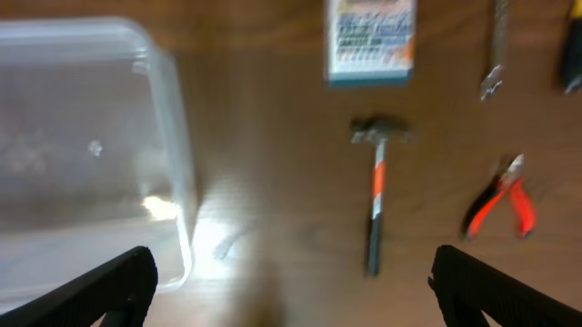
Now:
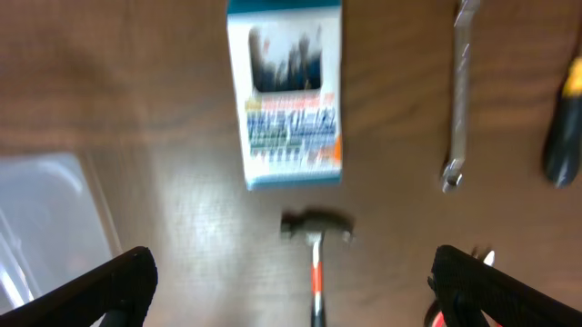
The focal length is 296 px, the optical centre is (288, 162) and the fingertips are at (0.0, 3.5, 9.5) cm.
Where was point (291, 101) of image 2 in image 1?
[376, 4]
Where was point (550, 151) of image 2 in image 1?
[566, 64]
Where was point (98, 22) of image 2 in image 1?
out of view
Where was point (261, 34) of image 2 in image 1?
out of view
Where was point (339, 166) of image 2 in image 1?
[410, 65]
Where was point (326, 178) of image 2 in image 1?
[397, 77]
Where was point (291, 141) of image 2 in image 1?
[372, 41]
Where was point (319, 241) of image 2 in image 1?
[385, 140]
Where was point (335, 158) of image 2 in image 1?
[407, 57]
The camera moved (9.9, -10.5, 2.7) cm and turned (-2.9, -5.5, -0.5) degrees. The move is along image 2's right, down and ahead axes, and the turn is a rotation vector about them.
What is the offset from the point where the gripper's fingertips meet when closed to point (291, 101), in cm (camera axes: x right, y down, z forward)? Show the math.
Same point in image 1: (376, 4)
Lens distortion: small
Corrected for the turn = (376, 4) rotated by (2.9, 5.5, 0.5) degrees = (413, -21)
Disparity in x = 413 - 291 = 122 px
Pixels from centre = 413 - 288 = 125 px
Depth = (focal length * move right - pixels from centre * move ahead) / disparity = (296 * 9.9 - 125 * 2.7) / 122 = (2930.4 - 337.5) / 122 = 2592.9 / 122 = 21.3 cm
Right of the camera = (x - centre x) * depth / focal length = (291 - 288) * 21.3 / 296 = 0.2 cm
Down from the camera = (y - centre y) * depth / focal length = (101 - 162) * 21.3 / 296 = -4.4 cm
Offset = (right, down, depth) - fingertips = (0.2, -4.4, 21.3) - (0.0, 3.5, 9.5) = (0.2, -7.9, 11.8) cm
Between the fingers? no
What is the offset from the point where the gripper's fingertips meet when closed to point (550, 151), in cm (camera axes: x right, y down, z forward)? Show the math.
Same point in image 1: (566, 64)
Lens distortion: small
Corrected for the turn = (566, 64) rotated by (2.9, 5.5, 0.5) degrees = (633, 39)
Disparity in y = 39 - 151 = -112 px
Pixels from centre = 39 - 162 = -123 px
Depth = (focal length * move down - pixels from centre * move ahead) / disparity = (296 * (-10.5) - (-123) * 2.7) / (-112) = (-3108 - (-332.1)) / (-112) = -2775.9 / (-112) = 24.8 cm
Right of the camera ~ 22.3 cm
Down from the camera ~ -0.9 cm
Offset = (right, down, depth) - fingertips = (22.3, -0.9, 24.8) - (0.0, 3.5, 9.5) = (22.3, -4.4, 15.3) cm
Between the fingers? no
